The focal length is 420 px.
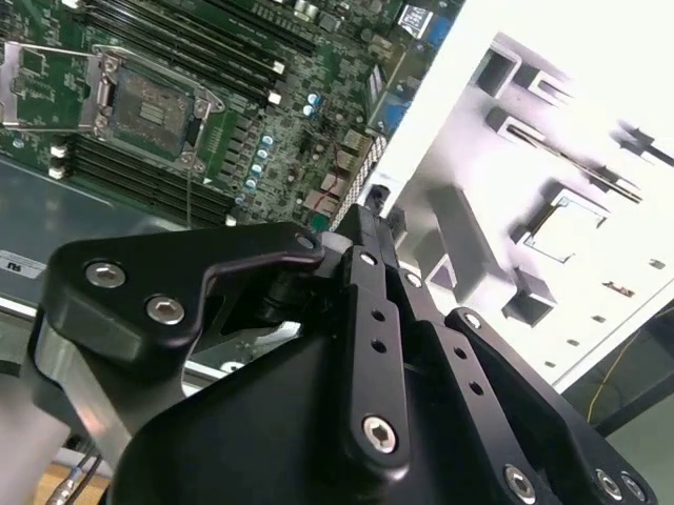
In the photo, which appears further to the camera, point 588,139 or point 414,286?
point 588,139

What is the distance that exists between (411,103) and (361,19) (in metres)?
0.15

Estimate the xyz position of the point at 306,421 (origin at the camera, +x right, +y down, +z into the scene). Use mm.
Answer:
(-5, 29, 70)

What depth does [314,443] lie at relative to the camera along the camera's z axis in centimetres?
6.7

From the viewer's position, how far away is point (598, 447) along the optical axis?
0.09m

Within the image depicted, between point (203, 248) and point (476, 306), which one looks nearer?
point (203, 248)

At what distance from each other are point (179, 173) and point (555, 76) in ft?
1.03

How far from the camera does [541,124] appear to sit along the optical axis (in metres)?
0.34

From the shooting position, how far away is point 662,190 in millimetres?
370

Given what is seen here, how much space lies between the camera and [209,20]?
0.29 meters

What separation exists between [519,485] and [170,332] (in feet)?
0.20

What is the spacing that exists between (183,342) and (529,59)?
1.104 feet

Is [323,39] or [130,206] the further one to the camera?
[130,206]

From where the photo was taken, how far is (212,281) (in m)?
0.09

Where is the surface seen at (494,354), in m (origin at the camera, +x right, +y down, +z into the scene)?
(0.041, 0.027, 0.108)

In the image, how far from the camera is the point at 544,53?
309 mm

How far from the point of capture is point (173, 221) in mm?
384

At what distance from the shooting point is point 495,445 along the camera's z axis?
7.1cm

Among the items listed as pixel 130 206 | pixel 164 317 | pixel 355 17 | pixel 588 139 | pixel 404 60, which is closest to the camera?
pixel 164 317

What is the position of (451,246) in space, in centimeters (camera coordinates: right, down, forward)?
(8.8, -0.2, 31.9)

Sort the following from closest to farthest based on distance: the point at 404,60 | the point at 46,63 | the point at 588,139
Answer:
the point at 404,60 < the point at 46,63 < the point at 588,139

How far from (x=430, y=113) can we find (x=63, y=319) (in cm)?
15.4

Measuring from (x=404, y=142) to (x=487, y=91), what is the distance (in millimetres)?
160
